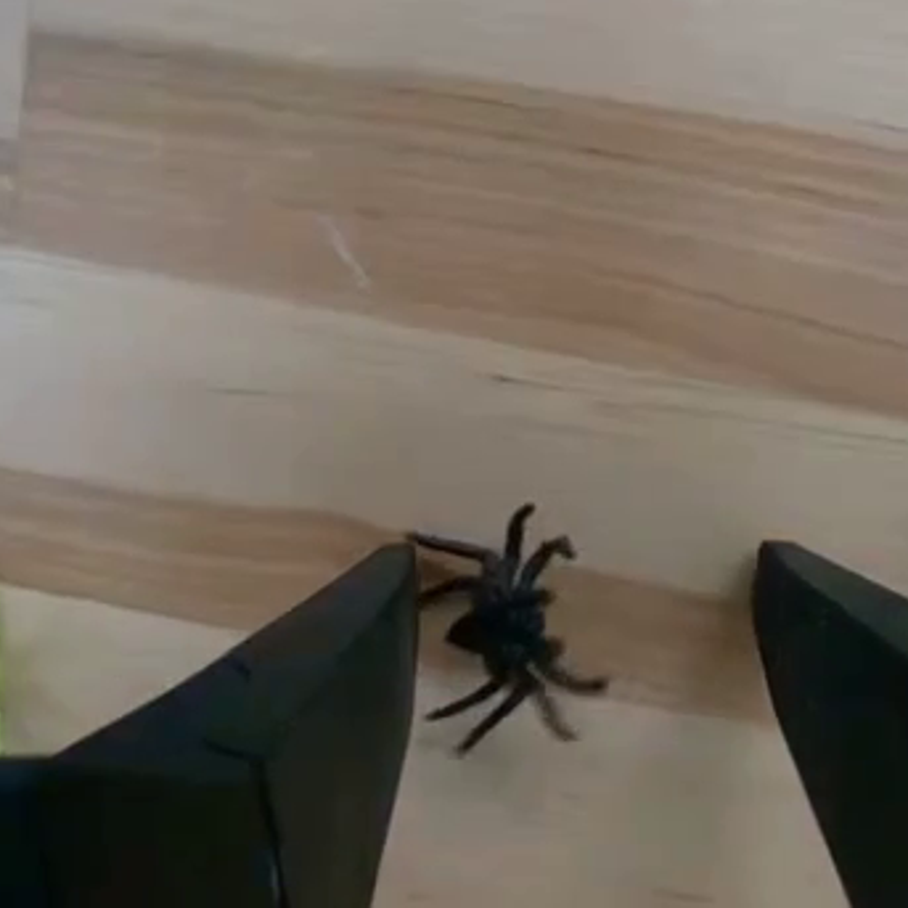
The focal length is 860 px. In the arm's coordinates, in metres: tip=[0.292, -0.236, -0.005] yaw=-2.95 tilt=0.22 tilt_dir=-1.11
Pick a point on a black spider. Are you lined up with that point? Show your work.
Black spider: at (504, 623)
Spot straight below the gripper: (601, 570)
Offset right in the picture ≈ -0.013 m
Offset up in the picture ≈ -0.007 m
Picture right, in the arm's axes = (cos(yaw), sin(yaw)) = (cos(-2.95), sin(-2.95)) = (-0.982, -0.190)
Picture up, in the arm's axes = (-sin(yaw), cos(yaw)) = (0.190, -0.982)
Move = offset right × picture right + offset up × picture up = -0.013 × (-0.982, -0.190) + (-0.007) × (0.190, -0.982) = (0.011, 0.009) m
Goal = tip + move = (0.292, -0.236) + (0.011, 0.009) = (0.303, -0.227) m
Distance to move = √(0.011² + 0.009²) = 0.014 m
Lined up (within 0.02 m)? 0.014 < 0.02, so yes
